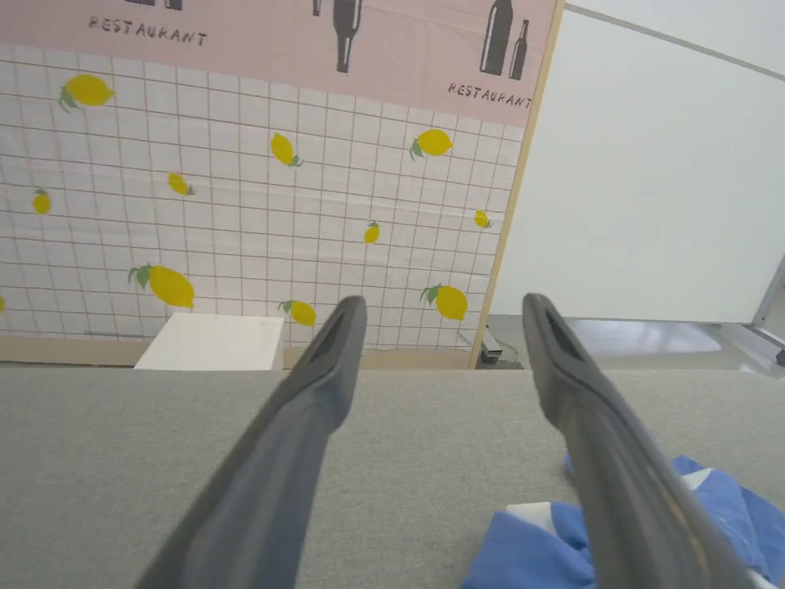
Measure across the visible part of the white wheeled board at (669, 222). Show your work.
Physical span ≈ 80.7 cm
Endpoints: (646, 319), (711, 50)
Span in the image = √((711 - 646)² + (319 - 50)²) = 277 px
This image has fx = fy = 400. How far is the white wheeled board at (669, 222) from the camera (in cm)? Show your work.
Distance = focal length × physical span / span in the image = 400 × 80.7 / 277 = 116.5 cm
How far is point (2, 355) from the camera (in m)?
0.76
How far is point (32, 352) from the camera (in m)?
0.78
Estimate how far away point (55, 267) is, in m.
0.72
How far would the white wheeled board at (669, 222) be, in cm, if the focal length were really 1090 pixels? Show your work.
Distance = focal length × physical span / span in the image = 1090 × 80.7 / 277 = 317.6 cm
